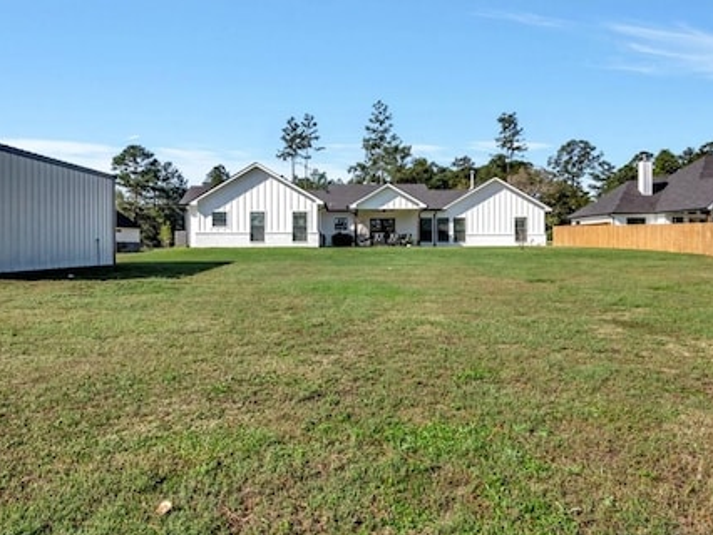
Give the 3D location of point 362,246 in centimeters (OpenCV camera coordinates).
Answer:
(34, -134, 3678)

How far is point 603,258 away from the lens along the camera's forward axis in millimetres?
22723

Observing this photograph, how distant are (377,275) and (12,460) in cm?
1146

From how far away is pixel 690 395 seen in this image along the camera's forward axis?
14.7 feet

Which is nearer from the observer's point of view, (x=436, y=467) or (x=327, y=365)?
(x=436, y=467)

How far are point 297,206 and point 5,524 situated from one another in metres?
32.6

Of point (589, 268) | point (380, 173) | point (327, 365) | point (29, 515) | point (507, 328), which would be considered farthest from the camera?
point (380, 173)

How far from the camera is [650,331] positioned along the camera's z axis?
6.93m

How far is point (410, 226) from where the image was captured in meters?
38.8

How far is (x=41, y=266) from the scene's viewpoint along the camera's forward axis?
14574mm

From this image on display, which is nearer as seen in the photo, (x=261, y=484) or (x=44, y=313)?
(x=261, y=484)

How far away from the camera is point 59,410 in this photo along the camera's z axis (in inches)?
151

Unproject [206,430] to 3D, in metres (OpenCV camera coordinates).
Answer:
(-0.91, 0.99, 3.56)

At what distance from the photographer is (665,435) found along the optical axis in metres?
3.66

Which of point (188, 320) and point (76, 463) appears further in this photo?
point (188, 320)

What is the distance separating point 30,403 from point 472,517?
3.03m

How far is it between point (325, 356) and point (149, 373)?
1553mm

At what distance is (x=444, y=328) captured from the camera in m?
6.92

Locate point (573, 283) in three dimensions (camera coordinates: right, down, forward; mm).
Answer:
(4529, 322, 12517)

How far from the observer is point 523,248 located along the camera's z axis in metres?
32.5

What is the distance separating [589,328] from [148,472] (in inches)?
220

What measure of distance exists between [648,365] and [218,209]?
1226 inches

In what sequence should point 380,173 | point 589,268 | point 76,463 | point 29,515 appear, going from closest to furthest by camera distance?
1. point 29,515
2. point 76,463
3. point 589,268
4. point 380,173
